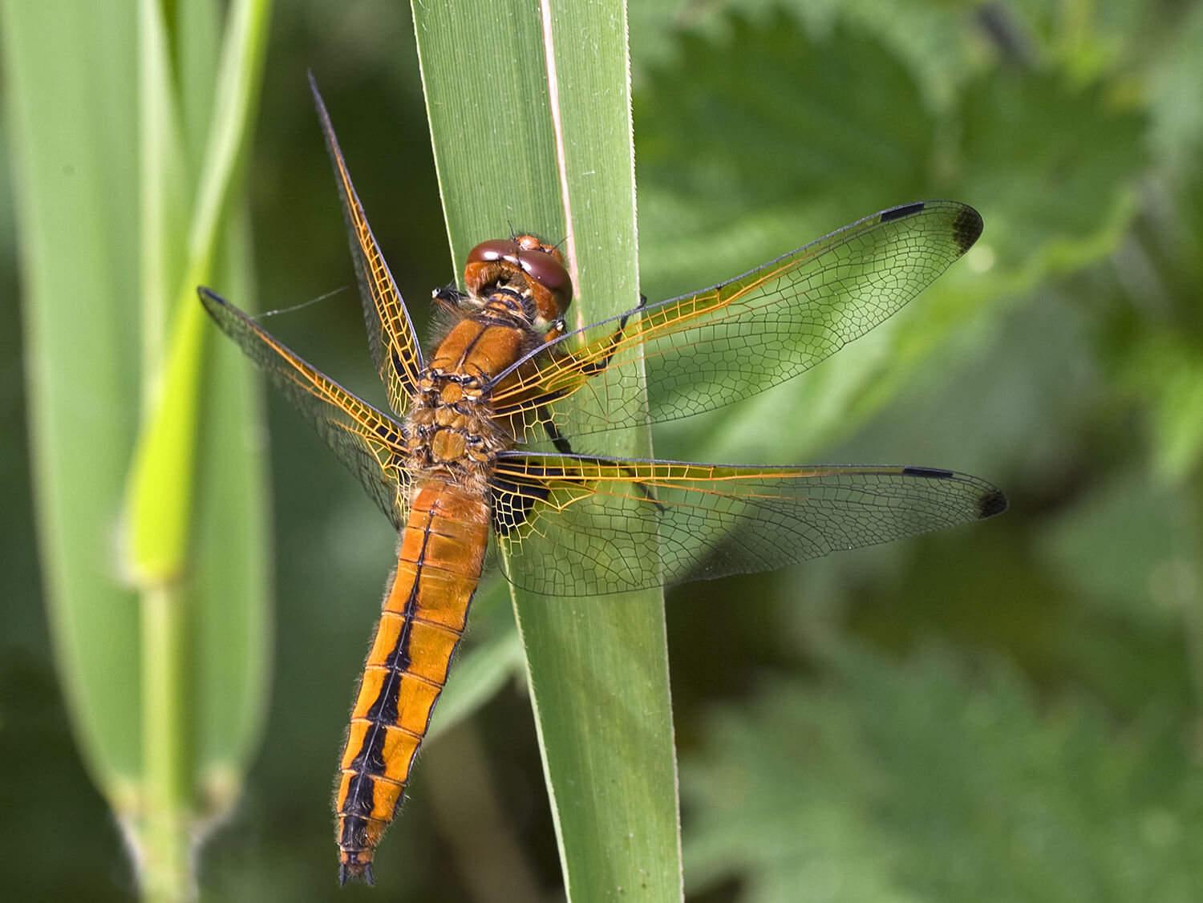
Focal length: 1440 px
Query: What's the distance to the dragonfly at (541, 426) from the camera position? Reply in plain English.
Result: It's about 10 cm away.
